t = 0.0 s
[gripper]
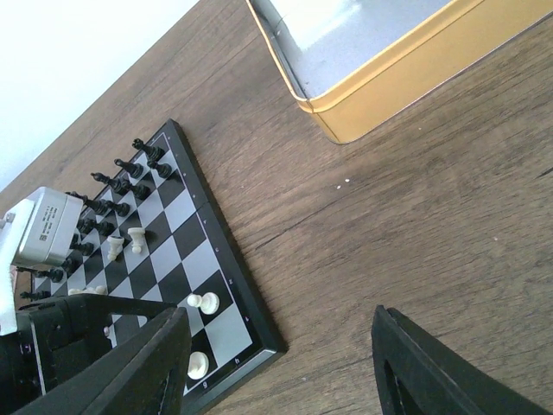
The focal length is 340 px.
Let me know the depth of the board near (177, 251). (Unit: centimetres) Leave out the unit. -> 29.8
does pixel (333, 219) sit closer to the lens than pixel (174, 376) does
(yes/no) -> no
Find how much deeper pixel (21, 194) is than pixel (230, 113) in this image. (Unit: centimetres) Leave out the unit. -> 24.7
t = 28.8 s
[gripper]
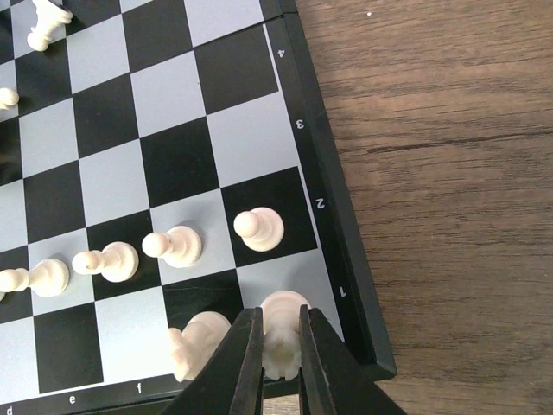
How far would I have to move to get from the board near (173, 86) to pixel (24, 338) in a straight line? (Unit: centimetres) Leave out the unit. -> 12.6
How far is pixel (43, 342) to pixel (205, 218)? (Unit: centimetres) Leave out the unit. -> 8.9
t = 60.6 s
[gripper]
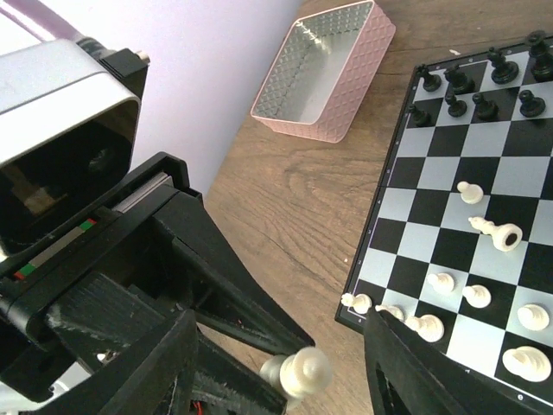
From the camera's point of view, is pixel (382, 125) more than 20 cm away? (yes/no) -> yes
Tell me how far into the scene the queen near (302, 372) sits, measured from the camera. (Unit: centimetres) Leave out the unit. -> 10.1
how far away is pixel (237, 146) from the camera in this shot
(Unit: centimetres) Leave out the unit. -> 64.4
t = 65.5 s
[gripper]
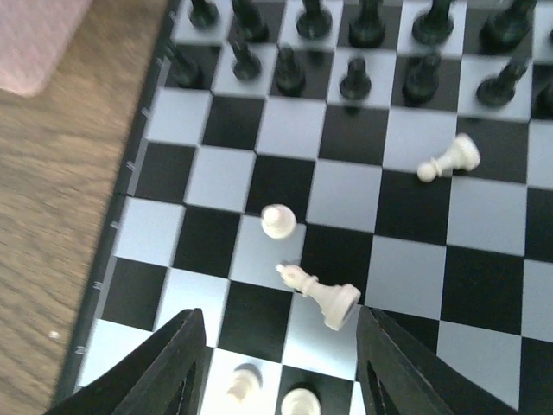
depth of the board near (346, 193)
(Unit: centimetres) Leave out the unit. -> 16.1
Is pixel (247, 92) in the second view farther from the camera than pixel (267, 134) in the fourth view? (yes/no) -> no
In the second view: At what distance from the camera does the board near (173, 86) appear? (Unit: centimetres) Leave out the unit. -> 14.5
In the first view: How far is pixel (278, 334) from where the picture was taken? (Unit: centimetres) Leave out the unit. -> 23.1
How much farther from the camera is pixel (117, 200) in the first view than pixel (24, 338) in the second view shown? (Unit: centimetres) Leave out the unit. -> 23.7
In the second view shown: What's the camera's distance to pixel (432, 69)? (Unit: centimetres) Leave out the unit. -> 13.6
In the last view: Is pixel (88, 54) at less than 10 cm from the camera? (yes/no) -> no
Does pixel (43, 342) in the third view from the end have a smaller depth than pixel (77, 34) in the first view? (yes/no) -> yes
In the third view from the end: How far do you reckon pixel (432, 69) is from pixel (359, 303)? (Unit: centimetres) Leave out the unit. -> 9.8
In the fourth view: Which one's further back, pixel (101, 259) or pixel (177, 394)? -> pixel (101, 259)
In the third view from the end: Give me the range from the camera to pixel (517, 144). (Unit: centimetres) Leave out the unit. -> 12.5
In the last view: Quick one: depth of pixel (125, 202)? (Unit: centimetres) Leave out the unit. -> 17.9
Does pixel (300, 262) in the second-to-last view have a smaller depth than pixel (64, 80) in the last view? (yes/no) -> no
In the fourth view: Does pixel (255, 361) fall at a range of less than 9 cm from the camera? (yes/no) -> no
